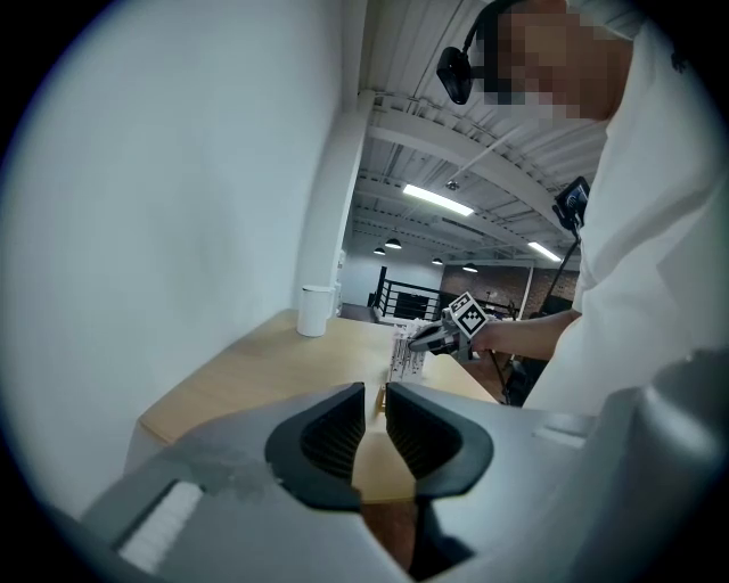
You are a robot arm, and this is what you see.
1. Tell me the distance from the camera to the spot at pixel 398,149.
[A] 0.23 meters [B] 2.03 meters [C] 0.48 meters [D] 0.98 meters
B
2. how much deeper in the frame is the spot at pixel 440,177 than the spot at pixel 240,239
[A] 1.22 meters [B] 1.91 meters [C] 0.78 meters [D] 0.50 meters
B
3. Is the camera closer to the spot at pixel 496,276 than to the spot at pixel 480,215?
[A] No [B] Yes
A
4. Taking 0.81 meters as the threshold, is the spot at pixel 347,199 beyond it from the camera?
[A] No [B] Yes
B
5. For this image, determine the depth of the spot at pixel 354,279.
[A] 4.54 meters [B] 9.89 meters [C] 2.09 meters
A
